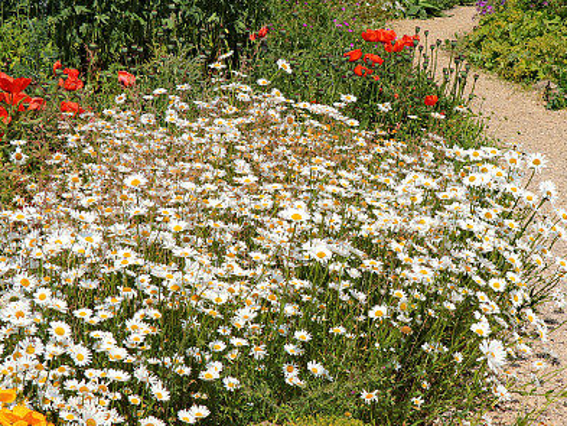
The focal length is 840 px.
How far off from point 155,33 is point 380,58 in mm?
1947

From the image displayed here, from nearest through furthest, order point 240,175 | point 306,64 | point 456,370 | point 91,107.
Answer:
point 456,370 → point 240,175 → point 91,107 → point 306,64

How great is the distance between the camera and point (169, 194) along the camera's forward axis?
4.02 meters

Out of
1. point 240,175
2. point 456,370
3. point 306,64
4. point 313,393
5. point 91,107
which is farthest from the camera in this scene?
point 306,64

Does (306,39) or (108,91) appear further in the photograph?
(306,39)

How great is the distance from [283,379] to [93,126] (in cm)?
231

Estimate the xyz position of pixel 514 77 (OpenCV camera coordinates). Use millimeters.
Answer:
(2420, -1430, 8603)

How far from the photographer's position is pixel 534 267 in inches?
164

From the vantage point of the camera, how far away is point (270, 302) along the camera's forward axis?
3.41m

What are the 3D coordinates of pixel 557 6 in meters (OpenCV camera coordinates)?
(3.29, -2.49, 9.79)

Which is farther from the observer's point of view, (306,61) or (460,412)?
(306,61)

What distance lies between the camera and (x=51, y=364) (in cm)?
304

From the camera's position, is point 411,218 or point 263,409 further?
point 411,218

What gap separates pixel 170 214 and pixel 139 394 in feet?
2.75

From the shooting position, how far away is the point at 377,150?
15.4 ft

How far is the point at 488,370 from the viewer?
3656 millimetres

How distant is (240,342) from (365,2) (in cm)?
772

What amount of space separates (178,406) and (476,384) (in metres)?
1.22

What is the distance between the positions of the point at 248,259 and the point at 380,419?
3.01 ft

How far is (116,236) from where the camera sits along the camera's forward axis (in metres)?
3.56

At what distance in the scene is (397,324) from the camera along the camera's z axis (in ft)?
11.3

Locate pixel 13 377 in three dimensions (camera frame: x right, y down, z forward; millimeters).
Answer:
(-814, 503, 2676)

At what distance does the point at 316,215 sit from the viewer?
3790 mm
